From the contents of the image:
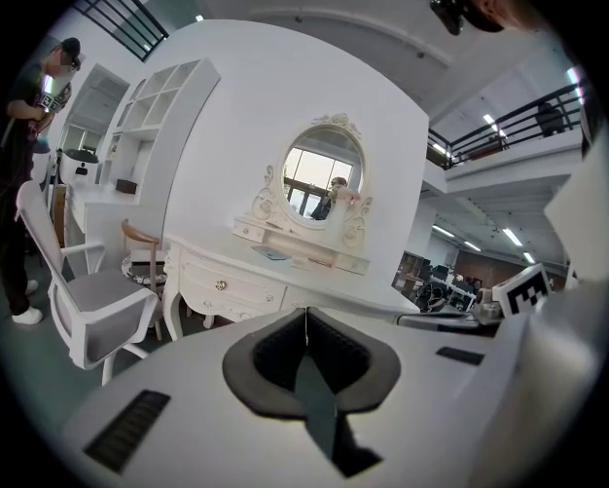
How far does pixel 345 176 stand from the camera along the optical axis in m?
0.79

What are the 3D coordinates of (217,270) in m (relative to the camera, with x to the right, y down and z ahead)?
(-0.271, 0.083, 0.417)

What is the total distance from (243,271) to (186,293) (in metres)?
0.27

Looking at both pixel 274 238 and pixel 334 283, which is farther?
pixel 274 238

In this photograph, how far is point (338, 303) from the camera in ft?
1.41

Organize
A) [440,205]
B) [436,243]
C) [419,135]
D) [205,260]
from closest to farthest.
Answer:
[205,260] < [419,135] < [440,205] < [436,243]

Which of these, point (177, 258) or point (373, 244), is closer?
point (177, 258)

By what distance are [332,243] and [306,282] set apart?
1.074 ft

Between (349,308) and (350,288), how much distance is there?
2.79 inches

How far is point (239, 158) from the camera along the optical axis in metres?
0.76

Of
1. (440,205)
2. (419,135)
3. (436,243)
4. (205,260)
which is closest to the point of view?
(205,260)

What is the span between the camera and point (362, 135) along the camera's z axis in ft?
2.31

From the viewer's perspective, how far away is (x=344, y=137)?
29.48 inches

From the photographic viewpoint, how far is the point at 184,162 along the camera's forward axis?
78.9 centimetres

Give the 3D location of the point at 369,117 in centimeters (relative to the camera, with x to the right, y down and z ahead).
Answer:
(39.6, -78.0, 68.5)

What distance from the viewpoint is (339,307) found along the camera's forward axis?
43.2 centimetres

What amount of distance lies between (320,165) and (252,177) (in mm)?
399

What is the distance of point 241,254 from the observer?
1.573ft

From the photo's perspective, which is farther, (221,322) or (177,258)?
(221,322)

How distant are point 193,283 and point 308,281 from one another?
396mm

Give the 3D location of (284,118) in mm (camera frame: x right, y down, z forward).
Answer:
(-122, -748, 708)

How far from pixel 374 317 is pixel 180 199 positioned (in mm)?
1287

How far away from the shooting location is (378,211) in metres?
0.78
